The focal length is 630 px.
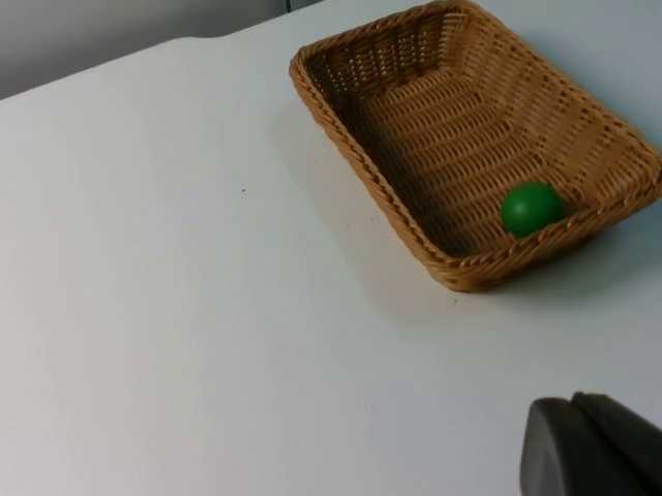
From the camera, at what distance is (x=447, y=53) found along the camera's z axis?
622 millimetres

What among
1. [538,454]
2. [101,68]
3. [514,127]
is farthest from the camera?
[101,68]

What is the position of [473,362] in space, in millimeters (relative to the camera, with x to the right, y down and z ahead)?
(96, 71, 441)

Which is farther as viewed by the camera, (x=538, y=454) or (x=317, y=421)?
(x=317, y=421)

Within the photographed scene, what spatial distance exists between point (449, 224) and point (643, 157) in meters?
0.148

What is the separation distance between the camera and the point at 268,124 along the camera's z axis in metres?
0.621

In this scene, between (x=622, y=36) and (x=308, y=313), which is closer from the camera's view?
(x=308, y=313)

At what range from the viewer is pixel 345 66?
1.940 feet

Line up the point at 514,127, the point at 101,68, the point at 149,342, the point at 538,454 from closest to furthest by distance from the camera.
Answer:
the point at 538,454, the point at 149,342, the point at 514,127, the point at 101,68

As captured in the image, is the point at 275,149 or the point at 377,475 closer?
the point at 377,475

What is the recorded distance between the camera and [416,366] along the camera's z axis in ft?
1.450

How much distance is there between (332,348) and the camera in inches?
17.95

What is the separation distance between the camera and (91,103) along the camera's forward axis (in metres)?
0.664

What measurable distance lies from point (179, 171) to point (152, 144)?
52 millimetres

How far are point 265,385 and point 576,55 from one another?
0.460 m

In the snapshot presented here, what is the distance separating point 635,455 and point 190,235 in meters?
0.474

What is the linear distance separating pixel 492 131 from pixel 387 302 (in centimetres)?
20.4

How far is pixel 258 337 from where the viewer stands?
46.7 cm

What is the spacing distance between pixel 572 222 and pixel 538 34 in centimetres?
32.0

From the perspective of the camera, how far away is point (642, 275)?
0.473 m

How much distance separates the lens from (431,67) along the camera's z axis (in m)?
0.628

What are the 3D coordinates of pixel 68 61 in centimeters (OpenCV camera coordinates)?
(-30.0, -22.4, 72.2)

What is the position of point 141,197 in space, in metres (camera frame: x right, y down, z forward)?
(-0.173, -0.055, 0.570)
